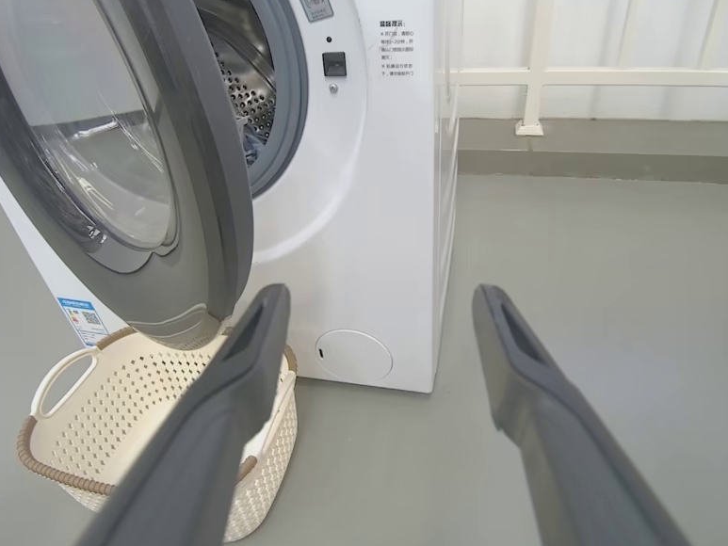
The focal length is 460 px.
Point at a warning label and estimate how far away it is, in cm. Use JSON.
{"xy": [394, 32], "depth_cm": 37.1}
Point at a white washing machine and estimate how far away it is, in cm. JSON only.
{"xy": [189, 39], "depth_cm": 22.4}
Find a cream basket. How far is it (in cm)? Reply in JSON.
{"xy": [80, 441], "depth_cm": 53.8}
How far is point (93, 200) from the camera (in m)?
0.50
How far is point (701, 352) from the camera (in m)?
0.64
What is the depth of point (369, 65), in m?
0.39
